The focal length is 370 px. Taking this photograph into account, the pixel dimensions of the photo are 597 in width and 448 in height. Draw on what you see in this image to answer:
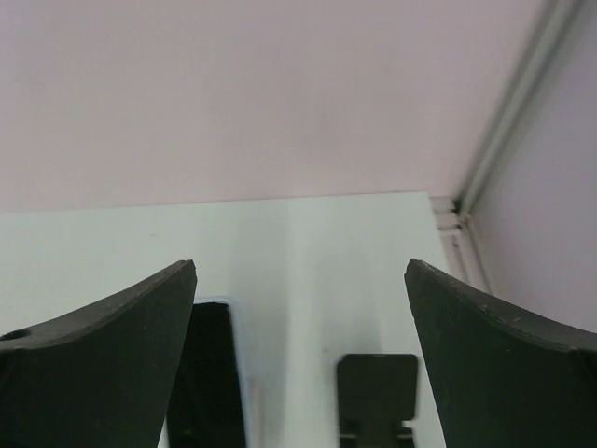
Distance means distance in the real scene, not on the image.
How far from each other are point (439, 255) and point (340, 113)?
235 millimetres

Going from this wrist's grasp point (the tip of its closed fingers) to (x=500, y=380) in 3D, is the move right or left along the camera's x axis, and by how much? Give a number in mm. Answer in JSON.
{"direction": "right", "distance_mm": 44}

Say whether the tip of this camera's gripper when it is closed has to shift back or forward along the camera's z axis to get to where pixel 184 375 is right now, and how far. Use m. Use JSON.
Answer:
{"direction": "forward", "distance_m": 0.152}

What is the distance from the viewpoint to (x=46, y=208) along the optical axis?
57.2 cm

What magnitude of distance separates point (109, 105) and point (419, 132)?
14.80 inches

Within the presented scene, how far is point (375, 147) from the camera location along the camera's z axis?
486mm

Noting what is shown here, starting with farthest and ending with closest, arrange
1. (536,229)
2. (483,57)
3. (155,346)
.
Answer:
(536,229) → (483,57) → (155,346)

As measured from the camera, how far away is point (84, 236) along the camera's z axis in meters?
0.550

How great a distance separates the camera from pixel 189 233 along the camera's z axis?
543 millimetres

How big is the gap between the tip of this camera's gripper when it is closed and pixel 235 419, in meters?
0.216

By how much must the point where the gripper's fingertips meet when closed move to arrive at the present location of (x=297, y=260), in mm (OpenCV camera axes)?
(-7, 30, 358)

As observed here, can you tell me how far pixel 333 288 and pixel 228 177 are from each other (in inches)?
8.55

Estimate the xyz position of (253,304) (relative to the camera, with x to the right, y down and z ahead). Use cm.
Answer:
(-6.4, 10.1, 47.3)

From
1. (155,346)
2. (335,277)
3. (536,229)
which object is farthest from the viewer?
(335,277)

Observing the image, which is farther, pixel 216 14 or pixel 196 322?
pixel 216 14

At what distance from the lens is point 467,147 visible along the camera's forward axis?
1.611 feet

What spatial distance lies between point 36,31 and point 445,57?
16.02 inches

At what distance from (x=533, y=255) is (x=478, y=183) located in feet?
0.463

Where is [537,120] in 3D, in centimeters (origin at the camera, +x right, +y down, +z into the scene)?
(25.7, -11.6, 39.5)

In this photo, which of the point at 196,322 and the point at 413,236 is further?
the point at 413,236

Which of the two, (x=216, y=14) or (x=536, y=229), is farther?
(x=536, y=229)

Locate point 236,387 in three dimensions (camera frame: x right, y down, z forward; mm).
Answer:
(-55, 133, 301)

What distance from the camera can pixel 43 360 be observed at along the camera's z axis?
6.4 cm

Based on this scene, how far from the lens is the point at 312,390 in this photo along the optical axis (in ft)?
1.343

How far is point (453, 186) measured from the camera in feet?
1.828

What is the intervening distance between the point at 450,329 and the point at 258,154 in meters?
0.418

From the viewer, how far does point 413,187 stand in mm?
556
